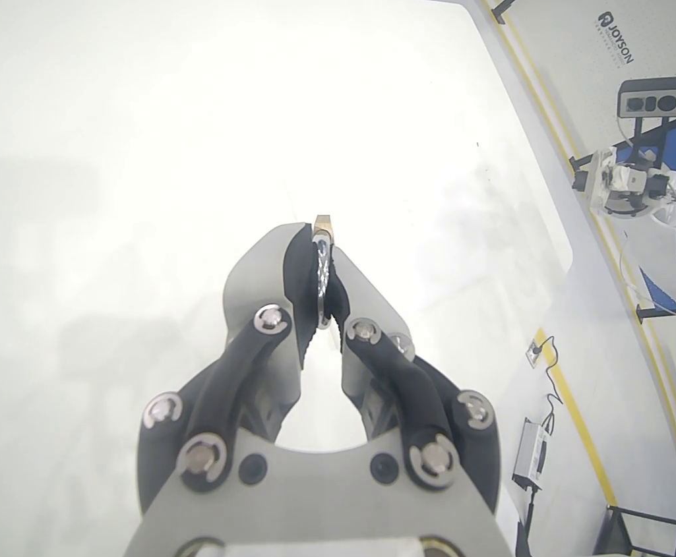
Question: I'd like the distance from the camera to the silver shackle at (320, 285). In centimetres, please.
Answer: 11.1 centimetres

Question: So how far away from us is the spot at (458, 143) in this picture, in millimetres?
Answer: 482 millimetres

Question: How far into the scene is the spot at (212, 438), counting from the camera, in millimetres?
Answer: 62 millimetres

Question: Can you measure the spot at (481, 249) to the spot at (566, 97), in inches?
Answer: 113.5 inches

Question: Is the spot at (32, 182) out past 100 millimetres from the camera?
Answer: Yes

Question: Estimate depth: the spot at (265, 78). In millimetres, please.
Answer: 298 millimetres

